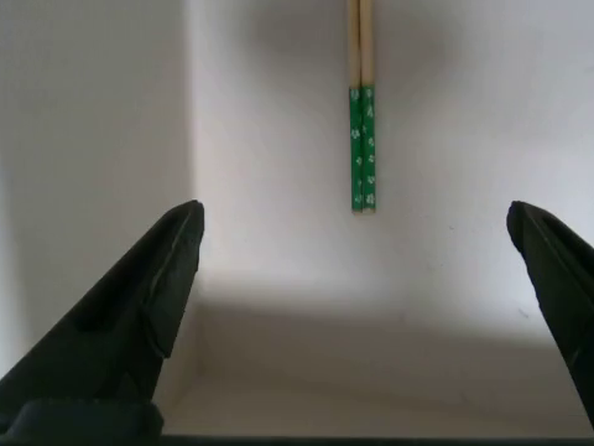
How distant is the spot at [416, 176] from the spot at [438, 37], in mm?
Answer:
81 mm
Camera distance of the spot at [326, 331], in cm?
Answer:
31 cm
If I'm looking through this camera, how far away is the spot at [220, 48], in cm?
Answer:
26 cm
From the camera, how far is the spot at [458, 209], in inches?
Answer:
10 in
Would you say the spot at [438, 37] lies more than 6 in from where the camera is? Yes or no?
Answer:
yes
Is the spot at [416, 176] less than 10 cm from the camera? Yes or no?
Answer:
no
